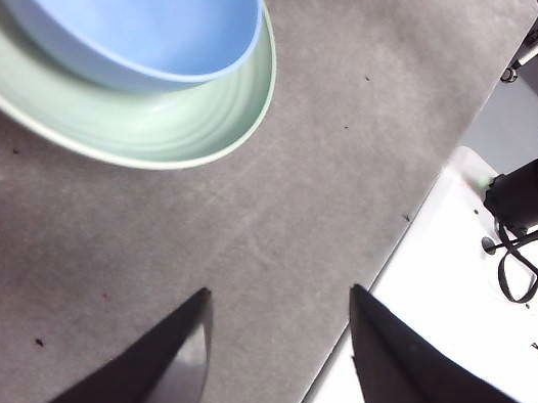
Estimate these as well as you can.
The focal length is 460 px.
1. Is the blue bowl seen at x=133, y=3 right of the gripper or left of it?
left
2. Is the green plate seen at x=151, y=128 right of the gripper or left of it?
left
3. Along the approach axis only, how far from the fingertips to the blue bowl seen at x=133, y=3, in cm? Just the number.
23.0
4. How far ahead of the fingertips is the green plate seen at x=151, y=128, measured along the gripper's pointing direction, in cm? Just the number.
21.3
